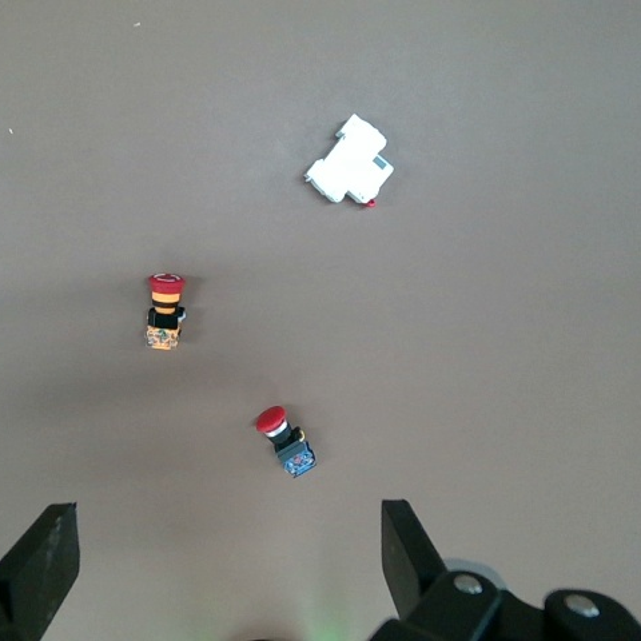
(1) Does the white breaker-type block at (354, 170) lie on the left-hand or right-hand side of the gripper?
Solution: Right.
(2) What's the approach distance from the fingertips to the white breaker-type block at (354, 170)? A rough figure will do.
Solution: 369 mm.
(3) The white breaker-type block at (354, 170): does the gripper go up or down in its camera picture to point straight at it?
Solution: Up.
